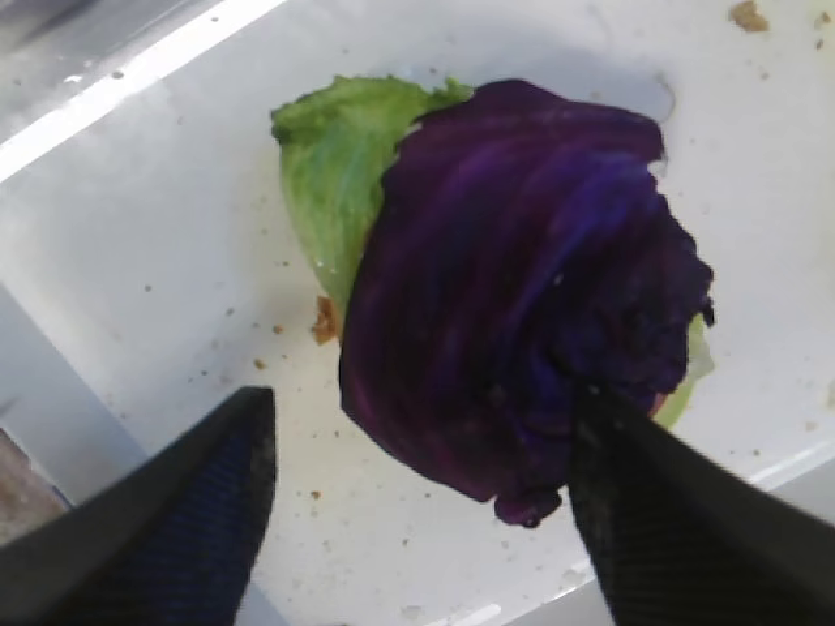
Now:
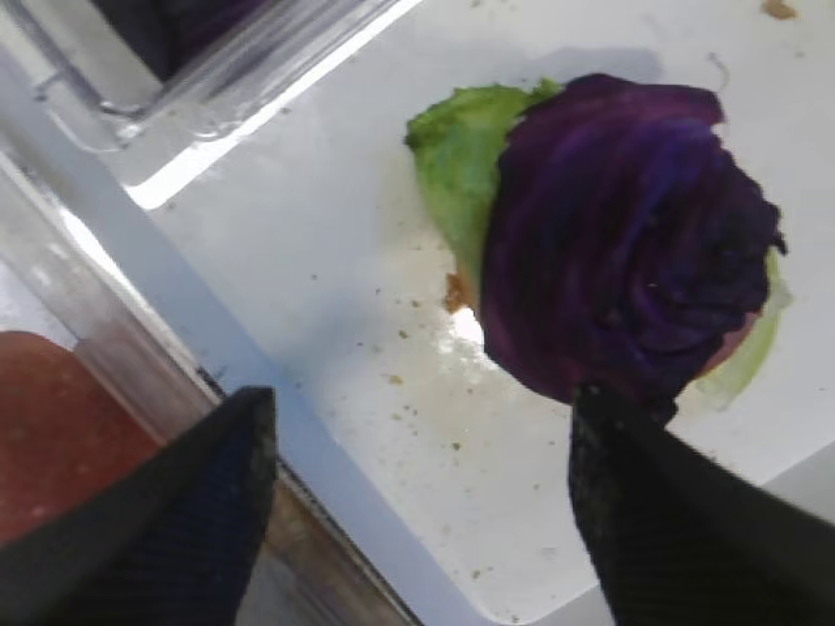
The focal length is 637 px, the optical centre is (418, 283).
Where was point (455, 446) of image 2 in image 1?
[315, 495]
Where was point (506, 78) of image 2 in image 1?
[409, 67]
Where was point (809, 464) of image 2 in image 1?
hidden
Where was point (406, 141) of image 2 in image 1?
[273, 133]
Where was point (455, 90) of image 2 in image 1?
[336, 78]
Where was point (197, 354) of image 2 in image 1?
out of view
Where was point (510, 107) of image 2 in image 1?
[407, 107]
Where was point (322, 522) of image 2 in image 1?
hidden
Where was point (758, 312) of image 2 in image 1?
[671, 391]
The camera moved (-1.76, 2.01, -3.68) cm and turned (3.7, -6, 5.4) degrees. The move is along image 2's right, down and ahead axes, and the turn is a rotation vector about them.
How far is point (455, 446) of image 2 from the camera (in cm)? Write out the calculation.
In image 1: (315, 495)
Lens distortion: small
With the camera's turn undone = (315, 495) rotated by (-3.7, 6, -5.4) degrees = (403, 545)
Disparity in y = 545 - 446 = 99 px
Pixels from centre = 545 - 283 = 262 px
Depth = (focal length × move down - pixels from centre × move ahead) / disparity = (637 × 2.01 - 262 × (-3.68)) / 99 = (1280.37 - (-964.16)) / 99 = 2244.53 / 99 = 22.7 cm
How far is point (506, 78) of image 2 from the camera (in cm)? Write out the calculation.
In image 1: (409, 67)
Lens distortion: small
With the camera's turn undone = (409, 67) rotated by (-3.7, 6, -5.4) degrees = (457, 110)
Disparity in x = 457 - 506 = -49 px
Pixels from centre = 457 - 418 = 39 px
Depth = (focal length × move right - pixels from centre × move ahead) / disparity = (637 × (-1.76) - 39 × (-3.68)) / (-49) = (-1121.12 - (-143.52)) / (-49) = -977.6 / (-49) = 20.0 cm
